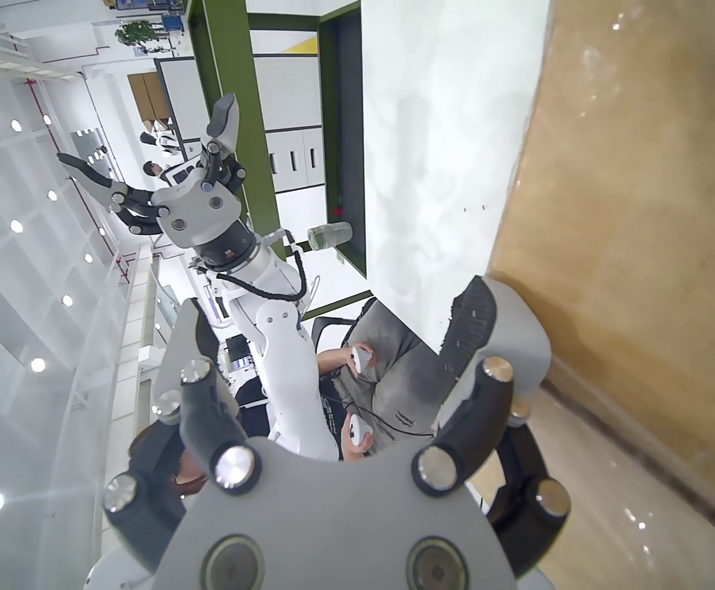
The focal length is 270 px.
The depth at the spot at (55, 214) is 4.73 metres.
The spot at (303, 139) and the spot at (459, 85) sit about 1.50 metres from each other.
Between the spot at (452, 227) and the spot at (459, 85), the one that lies farther from the camera is the spot at (452, 227).
Between the spot at (480, 283) and the spot at (94, 69), the greater distance from the camera belongs to the spot at (94, 69).
Looking at the spot at (146, 204) and the spot at (303, 139), what sits nearer the lens is the spot at (146, 204).
